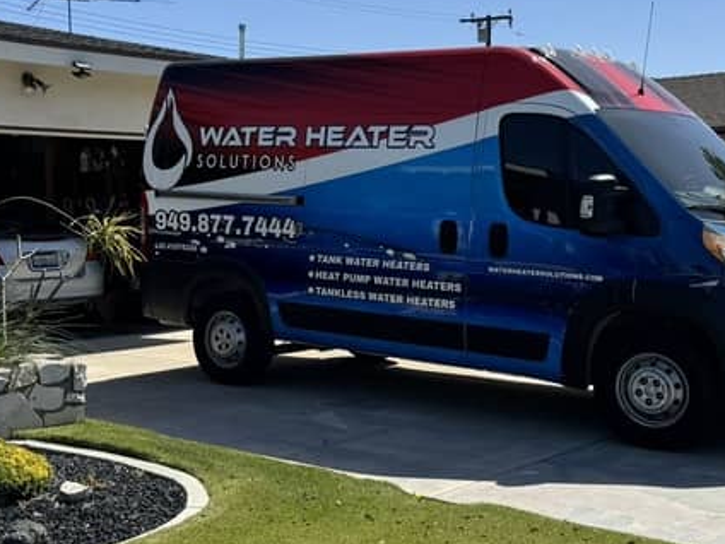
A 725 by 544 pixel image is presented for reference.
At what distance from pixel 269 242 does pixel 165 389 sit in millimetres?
1607

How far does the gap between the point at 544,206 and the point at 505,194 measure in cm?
33

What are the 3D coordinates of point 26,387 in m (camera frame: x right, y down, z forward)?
(-2.18, 0.75, 7.62)

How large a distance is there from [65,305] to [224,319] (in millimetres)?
4438

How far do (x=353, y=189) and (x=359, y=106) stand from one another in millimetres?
657

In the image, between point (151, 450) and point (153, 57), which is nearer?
point (151, 450)

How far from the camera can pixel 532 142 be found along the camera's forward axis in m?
8.52

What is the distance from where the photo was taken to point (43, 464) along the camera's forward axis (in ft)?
20.3

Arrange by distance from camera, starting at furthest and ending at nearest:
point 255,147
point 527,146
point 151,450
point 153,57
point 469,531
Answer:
point 153,57
point 255,147
point 527,146
point 151,450
point 469,531

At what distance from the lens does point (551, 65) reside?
28.2 ft

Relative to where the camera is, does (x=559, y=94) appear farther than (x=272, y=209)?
No

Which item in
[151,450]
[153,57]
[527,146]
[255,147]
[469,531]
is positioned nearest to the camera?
[469,531]

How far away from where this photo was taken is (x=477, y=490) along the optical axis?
6.89 m

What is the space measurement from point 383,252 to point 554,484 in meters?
2.82

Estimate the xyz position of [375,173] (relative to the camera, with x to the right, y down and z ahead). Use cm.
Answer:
(10, -78, 932)

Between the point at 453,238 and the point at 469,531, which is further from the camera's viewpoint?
the point at 453,238

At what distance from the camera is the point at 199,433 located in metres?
8.35

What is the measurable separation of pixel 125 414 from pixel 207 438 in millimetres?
1146

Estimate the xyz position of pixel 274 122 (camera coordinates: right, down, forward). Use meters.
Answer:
(-0.75, -1.26, 9.94)

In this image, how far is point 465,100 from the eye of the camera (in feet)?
29.1

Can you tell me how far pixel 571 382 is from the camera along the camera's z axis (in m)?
8.36

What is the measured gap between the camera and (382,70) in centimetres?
937

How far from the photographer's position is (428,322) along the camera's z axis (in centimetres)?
902
